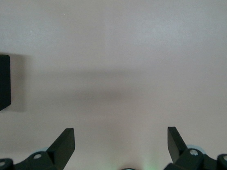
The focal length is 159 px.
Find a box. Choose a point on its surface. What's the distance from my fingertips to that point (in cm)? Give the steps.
Where the fingertips would meet: pixel (121, 130), depth ≈ 16.4 cm
Box: pixel (3, 82), depth ≈ 62.2 cm
Forward = object depth − fingertip depth = 62.2 − 16.4 = 45.8 cm
Right of the fingertips ≈ -49.7 cm
Down from the fingertips ≈ -1.9 cm
Distance = √(forward² + right² + down²) = √(45.8² + (-49.7)² + (-1.9)²) = 67.6 cm
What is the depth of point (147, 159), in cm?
70.4
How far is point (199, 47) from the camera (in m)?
0.619
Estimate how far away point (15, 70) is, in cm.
66.1
